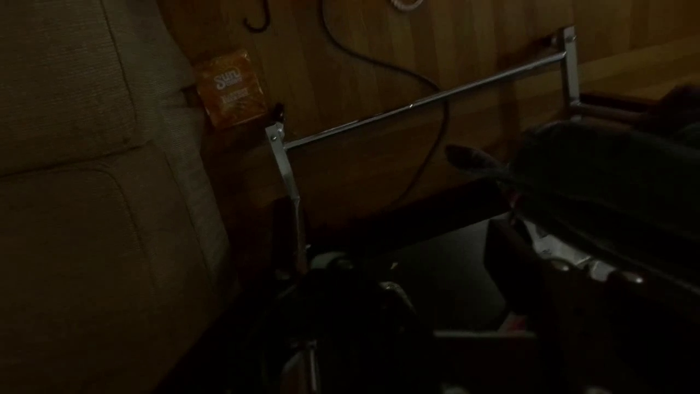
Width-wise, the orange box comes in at fourteen centimetres.
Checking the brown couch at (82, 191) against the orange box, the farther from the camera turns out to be the orange box.
